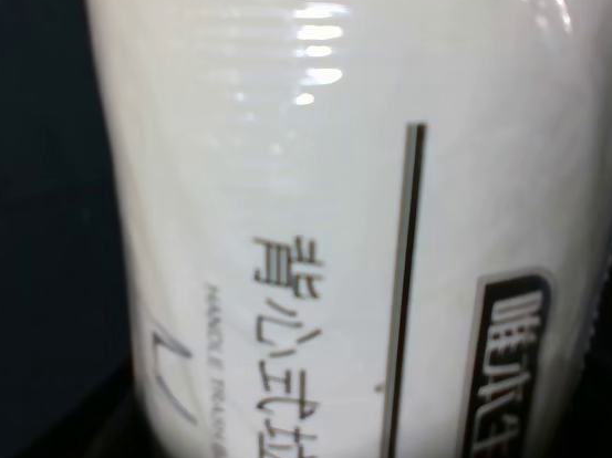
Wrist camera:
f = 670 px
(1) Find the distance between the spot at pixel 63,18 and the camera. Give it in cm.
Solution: about 29.0 cm
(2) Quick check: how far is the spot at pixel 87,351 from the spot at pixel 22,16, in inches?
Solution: about 6.0 in
